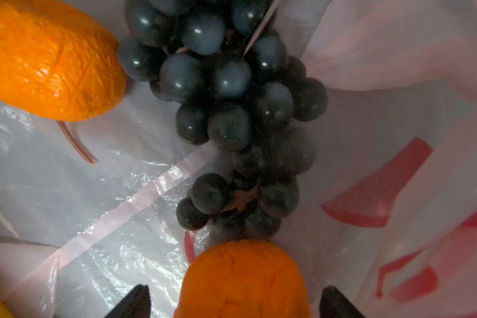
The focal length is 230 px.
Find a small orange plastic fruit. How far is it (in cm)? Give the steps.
Location: (41, 51)
Edge pixels: (27, 111), (63, 2)
Size in pixels = √((63 - 27)² + (111 - 2)²) = 115 px
True size ≈ 4.5 cm
Depth = focal length · true size / size in pixels = 230 · 4.5 / 115 = 9.0 cm
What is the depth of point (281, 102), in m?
0.09
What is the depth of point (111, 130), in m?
0.13
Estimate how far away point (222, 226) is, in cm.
12.0
